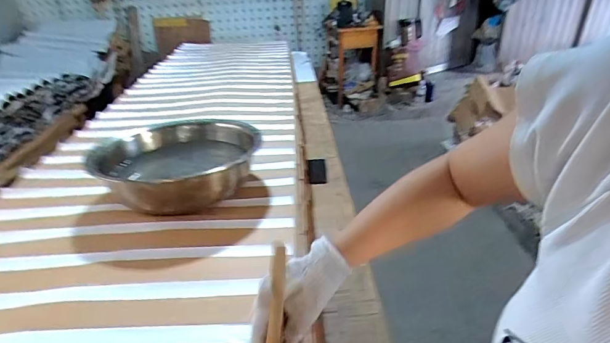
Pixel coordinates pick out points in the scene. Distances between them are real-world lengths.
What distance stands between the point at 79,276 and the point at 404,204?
21.89 inches

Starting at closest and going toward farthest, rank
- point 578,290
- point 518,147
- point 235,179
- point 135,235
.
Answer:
point 578,290, point 518,147, point 135,235, point 235,179

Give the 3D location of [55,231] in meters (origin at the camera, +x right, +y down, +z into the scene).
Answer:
(-0.498, 0.119, 0.743)

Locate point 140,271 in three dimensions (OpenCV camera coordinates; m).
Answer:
(-0.284, 0.172, 0.643)

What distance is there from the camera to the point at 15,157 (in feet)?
6.335

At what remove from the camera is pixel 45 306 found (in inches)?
22.80

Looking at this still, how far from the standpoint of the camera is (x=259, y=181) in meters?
0.913

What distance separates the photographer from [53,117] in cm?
226.6

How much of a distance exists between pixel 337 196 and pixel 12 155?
174.6 centimetres

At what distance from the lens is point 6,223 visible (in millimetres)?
813

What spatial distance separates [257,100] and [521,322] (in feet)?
4.465

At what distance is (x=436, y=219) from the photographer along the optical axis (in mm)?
452

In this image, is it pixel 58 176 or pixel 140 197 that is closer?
pixel 140 197

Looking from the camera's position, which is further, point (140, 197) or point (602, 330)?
point (140, 197)

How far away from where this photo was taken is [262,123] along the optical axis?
124.0 cm

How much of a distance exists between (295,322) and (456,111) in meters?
2.458

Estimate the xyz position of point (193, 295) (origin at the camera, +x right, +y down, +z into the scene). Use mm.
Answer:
(-176, 195, 587)

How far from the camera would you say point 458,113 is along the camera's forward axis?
8.394 feet

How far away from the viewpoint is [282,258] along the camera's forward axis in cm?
36.4

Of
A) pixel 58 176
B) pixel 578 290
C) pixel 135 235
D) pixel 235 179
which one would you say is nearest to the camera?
pixel 578 290

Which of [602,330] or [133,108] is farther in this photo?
[133,108]

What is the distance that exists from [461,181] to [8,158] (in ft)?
7.231

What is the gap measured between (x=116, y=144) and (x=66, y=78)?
201.8cm
